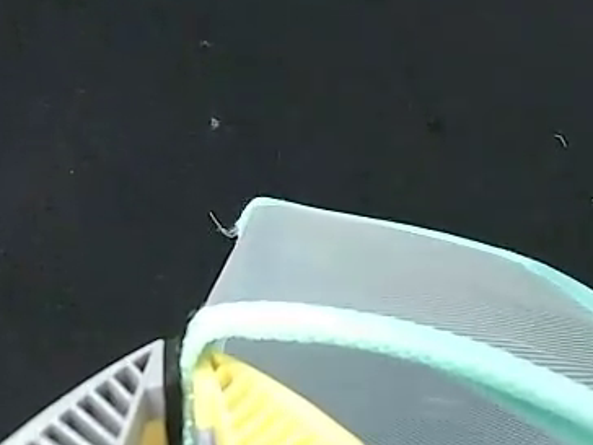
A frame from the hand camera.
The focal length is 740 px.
depth of the surface at (106,25)
Answer in a sentence.

The distance between the lens and the surface at (106,25) is 32.9cm.

how far away is the surface at (10,124) from the camera in this shot
Answer in a sentence.

The photo places the surface at (10,124) at a depth of 29.7cm.

Are the camera and the surface at (52,147) less than 20cm apart? Answer yes or no.

no

What's the distance from my viewpoint to the surface at (13,338)? Tell me briefly.

From the lens, the surface at (13,338) is about 26.5cm away.

